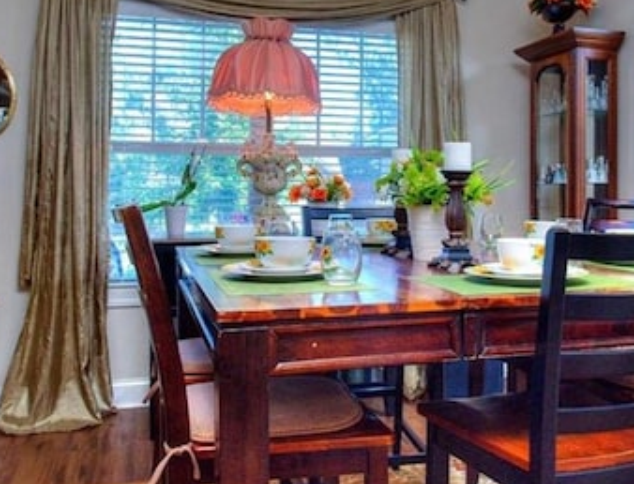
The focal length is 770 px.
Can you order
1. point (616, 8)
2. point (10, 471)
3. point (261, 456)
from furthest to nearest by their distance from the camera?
point (616, 8) > point (10, 471) > point (261, 456)

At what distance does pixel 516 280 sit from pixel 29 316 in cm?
299

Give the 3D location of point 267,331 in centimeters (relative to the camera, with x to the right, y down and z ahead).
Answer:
(-8, 15, 135)

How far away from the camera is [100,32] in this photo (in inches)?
157

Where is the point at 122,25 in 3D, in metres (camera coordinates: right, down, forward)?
(-0.99, -1.13, 4.12)

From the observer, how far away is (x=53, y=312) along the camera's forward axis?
13.0 feet

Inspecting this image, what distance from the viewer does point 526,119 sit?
14.8ft

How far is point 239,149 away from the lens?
4.24 m

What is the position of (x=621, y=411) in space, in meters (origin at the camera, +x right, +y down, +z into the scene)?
(0.54, 0.31, 1.32)

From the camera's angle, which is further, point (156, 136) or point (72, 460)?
point (156, 136)

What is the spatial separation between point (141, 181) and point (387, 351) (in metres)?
3.03

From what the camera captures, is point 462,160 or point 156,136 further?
point 156,136

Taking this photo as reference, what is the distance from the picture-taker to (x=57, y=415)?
3876mm

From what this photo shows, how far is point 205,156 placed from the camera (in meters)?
4.23

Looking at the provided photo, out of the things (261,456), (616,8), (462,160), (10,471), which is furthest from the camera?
(616,8)

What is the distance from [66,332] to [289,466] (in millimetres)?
2702

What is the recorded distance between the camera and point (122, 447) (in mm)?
3514

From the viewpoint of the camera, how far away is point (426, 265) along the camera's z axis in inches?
79.2

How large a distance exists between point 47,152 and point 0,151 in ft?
0.86

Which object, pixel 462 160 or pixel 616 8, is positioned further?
pixel 616 8

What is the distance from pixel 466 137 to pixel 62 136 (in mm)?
2145

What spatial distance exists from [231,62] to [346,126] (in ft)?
5.12

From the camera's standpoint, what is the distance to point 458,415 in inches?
63.0
